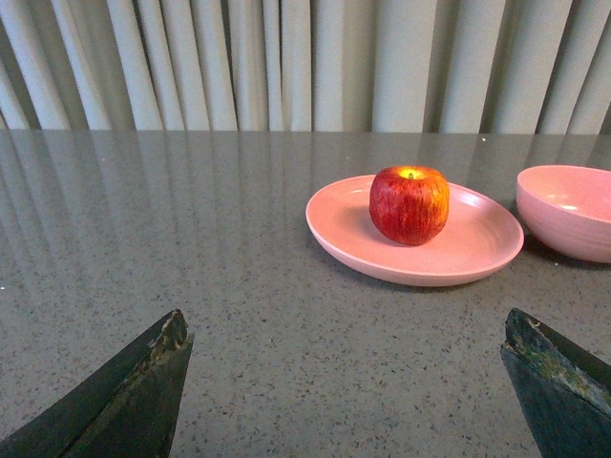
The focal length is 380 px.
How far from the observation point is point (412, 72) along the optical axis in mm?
661

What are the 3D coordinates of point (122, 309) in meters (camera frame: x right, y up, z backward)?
(-0.135, -0.055, -0.280)

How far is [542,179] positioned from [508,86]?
14.76 inches

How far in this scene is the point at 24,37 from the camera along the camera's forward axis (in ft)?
2.10

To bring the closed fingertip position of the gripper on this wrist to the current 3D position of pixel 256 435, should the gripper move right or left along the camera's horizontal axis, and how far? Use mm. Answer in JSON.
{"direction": "left", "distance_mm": 34}

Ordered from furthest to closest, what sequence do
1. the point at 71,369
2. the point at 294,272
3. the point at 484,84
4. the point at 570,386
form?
the point at 484,84 > the point at 294,272 > the point at 71,369 > the point at 570,386

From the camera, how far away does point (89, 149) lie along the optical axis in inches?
24.36

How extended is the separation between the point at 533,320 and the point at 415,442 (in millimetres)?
132

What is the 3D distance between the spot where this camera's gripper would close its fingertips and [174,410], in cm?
4.7

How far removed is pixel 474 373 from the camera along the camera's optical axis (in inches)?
9.02

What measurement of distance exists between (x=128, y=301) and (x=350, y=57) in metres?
0.57

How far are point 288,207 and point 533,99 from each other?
53.2 centimetres

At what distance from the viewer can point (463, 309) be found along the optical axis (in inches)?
11.04

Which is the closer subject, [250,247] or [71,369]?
[71,369]

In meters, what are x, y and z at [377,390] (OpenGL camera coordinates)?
(0.042, -0.090, -0.219)

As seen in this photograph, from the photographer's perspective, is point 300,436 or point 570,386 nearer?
point 570,386

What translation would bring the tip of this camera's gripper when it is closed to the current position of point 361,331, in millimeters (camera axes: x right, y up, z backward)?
(29, -45, -158)

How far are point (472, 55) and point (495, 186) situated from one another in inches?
11.28

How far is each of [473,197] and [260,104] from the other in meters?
0.45

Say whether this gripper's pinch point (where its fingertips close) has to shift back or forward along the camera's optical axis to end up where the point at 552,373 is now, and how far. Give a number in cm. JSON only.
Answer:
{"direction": "back", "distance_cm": 2.1}

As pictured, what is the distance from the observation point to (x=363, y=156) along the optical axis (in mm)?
599

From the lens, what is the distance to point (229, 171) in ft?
1.75

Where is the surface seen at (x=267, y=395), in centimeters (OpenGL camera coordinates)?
(-2.1, -9.2, -21.6)

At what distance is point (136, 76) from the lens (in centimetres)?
66.7

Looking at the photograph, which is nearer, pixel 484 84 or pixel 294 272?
pixel 294 272

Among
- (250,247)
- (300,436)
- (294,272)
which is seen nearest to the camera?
(300,436)

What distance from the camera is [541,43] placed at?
2.034 ft
